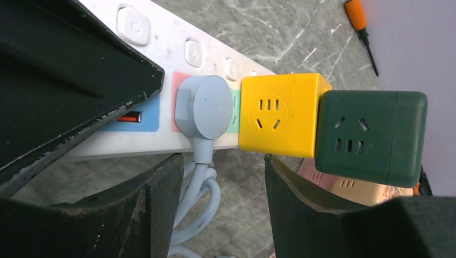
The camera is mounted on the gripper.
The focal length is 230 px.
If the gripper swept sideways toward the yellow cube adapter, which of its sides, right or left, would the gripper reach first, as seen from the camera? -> left
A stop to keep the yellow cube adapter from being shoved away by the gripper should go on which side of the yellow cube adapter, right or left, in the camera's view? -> right
